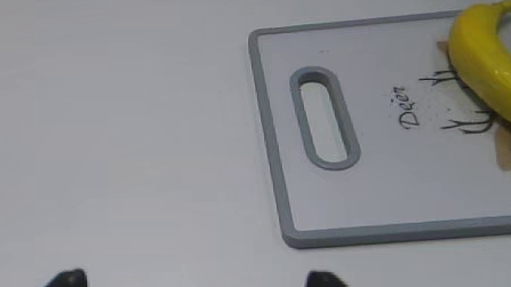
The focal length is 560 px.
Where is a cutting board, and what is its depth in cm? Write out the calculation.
Location: (295, 193)
Edge pixels: (266, 143), (499, 121)
Size in the image = sqrt((499 - 266)^2 + (143 - 121)^2) = 234 px
Physical size ≈ 17.4 cm
Depth = focal length * physical size / size in the image = 560 * 17.4 / 234 = 41.6 cm
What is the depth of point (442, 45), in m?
0.482
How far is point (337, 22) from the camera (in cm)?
51.2
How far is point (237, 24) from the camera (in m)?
0.531
